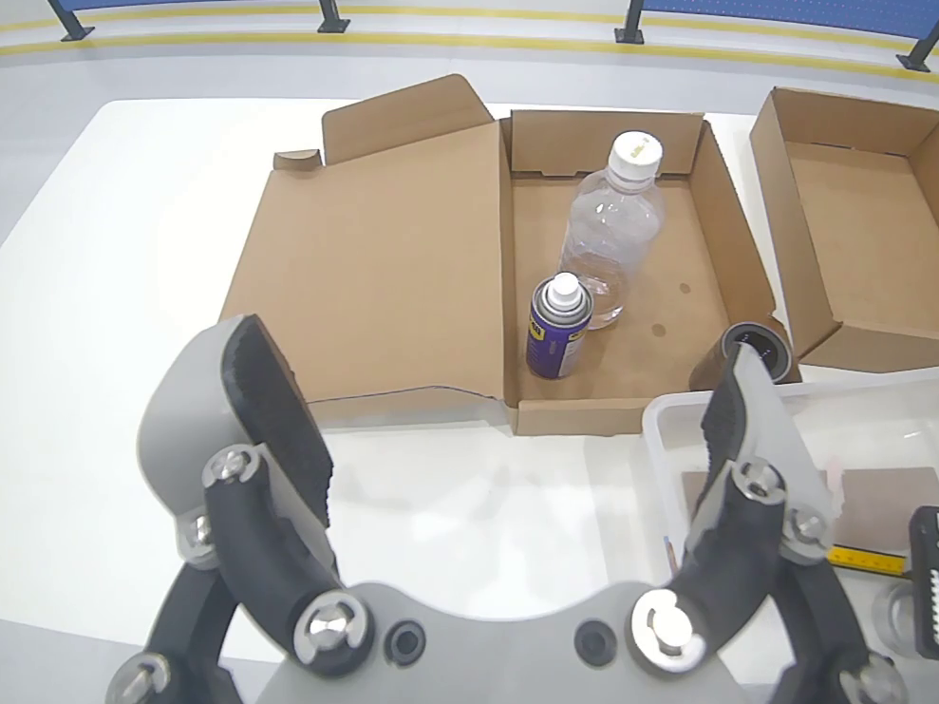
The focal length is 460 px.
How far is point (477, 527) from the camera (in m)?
0.34
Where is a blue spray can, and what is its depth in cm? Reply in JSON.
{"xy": [556, 321], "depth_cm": 31.6}
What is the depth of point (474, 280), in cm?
37.5
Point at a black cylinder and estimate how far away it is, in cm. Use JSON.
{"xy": [770, 345], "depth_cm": 33.6}
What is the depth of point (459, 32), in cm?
219.8
